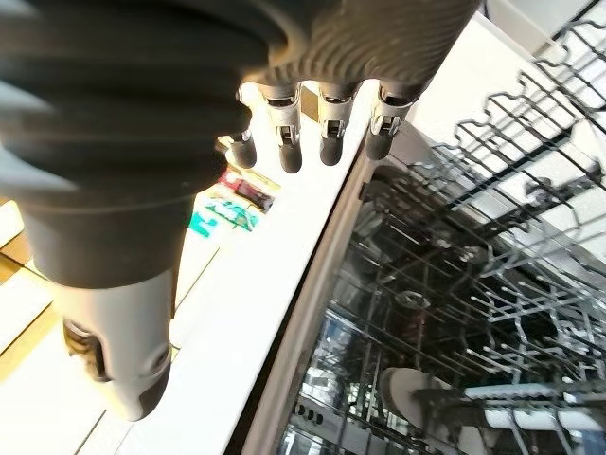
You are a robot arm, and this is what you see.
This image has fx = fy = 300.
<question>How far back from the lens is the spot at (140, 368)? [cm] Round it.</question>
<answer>7 cm</answer>
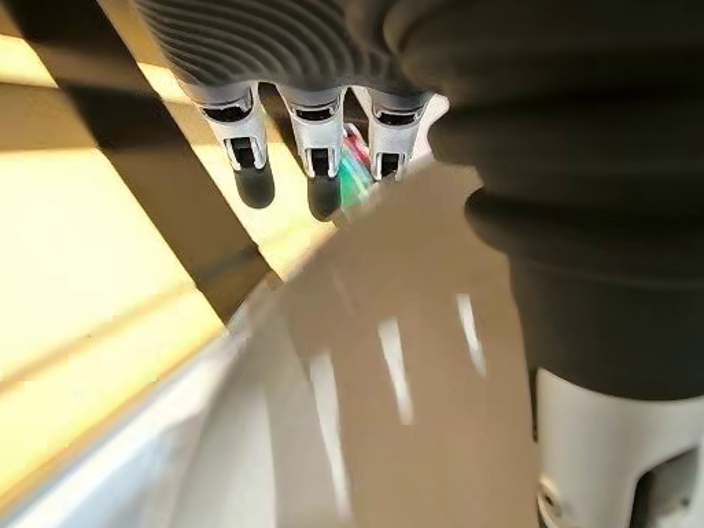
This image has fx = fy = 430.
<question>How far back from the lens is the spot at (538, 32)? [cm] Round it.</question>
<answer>5 cm</answer>
